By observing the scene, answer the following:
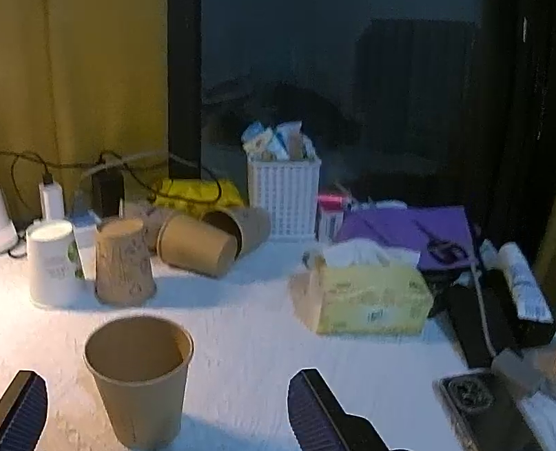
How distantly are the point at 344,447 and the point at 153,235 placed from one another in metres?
0.469

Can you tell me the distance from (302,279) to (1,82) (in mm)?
491

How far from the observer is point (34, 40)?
1.588ft

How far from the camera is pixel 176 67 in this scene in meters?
0.612

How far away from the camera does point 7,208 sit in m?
0.552

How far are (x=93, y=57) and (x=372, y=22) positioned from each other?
571 millimetres

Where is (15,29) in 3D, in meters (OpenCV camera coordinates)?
(-0.340, -0.285, 0.461)

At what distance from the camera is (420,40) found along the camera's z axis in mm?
884

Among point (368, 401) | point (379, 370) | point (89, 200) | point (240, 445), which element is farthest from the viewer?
point (89, 200)

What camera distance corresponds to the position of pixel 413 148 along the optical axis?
0.985 metres

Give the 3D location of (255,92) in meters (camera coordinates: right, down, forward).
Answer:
(-0.031, -0.234, 0.729)

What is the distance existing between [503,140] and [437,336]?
0.763m

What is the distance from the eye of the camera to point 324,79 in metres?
0.794

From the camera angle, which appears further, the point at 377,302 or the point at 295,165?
the point at 295,165

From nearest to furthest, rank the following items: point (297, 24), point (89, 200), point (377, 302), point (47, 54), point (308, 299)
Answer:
1. point (377, 302)
2. point (308, 299)
3. point (47, 54)
4. point (89, 200)
5. point (297, 24)

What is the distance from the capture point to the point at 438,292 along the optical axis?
19.20 inches

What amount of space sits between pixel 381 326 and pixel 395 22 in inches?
27.52

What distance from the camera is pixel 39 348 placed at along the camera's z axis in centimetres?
34.8

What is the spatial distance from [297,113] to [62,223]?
0.501 metres

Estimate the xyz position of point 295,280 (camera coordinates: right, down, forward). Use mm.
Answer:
(23, 66, 518)

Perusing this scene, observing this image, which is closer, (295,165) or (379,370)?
(379,370)

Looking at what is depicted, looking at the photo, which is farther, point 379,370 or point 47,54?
point 47,54

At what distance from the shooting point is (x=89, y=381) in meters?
0.323
